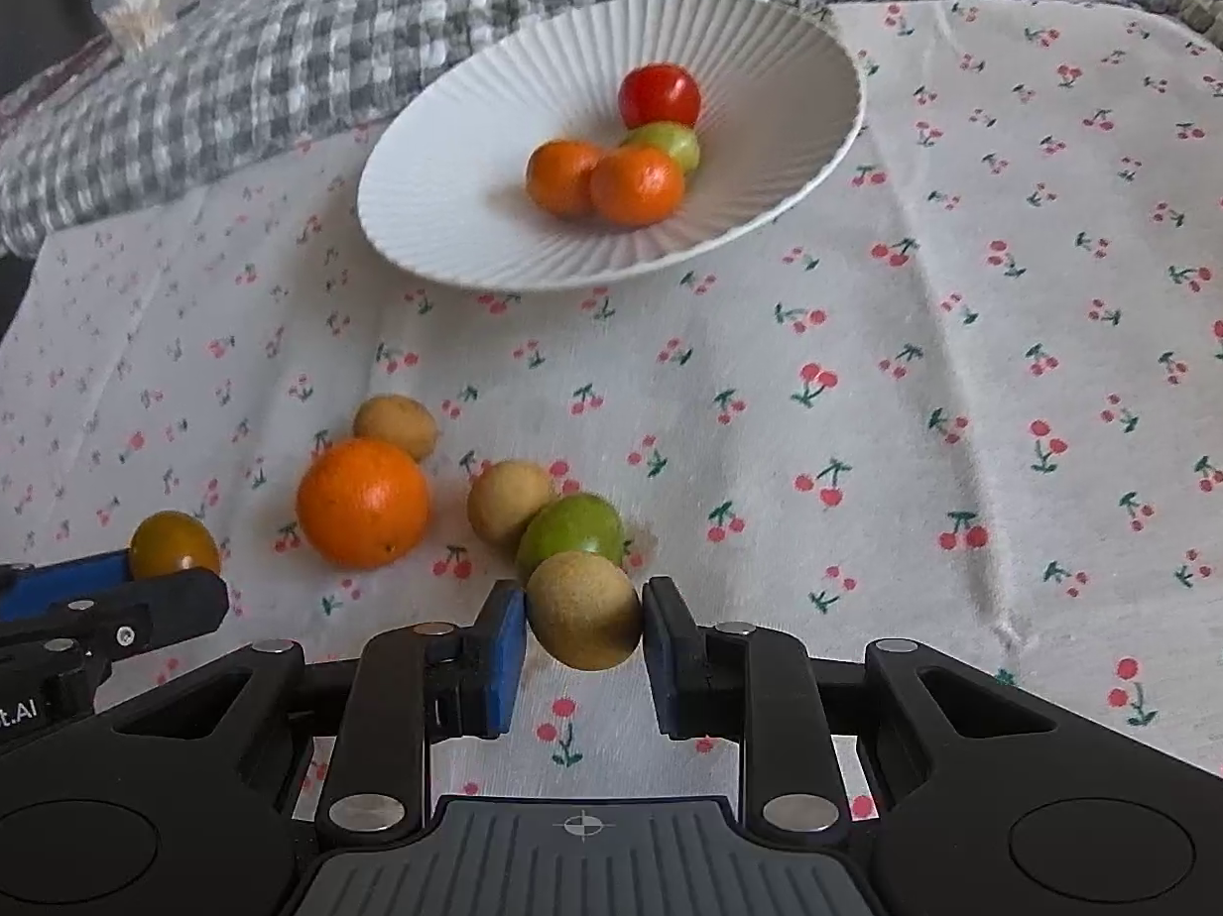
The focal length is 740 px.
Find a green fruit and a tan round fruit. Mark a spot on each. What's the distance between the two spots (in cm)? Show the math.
Green fruit: at (665, 145), depth ≈ 28.2 cm
Tan round fruit: at (506, 502), depth ≈ 21.5 cm
Difference across the image ≈ 14.5 cm
Depth difference = 28.2 - 21.5 = 6.7 cm
Total distance = √(difference across the image² + depth difference²) = √(14.5² + 6.7²) = 16.0 cm
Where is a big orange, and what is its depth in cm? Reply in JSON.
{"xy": [364, 502], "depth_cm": 21.7}
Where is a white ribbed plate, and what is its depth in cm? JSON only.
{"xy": [465, 179], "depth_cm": 31.9}
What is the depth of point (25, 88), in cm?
82.9
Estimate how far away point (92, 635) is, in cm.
13.4
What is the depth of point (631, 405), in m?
0.246
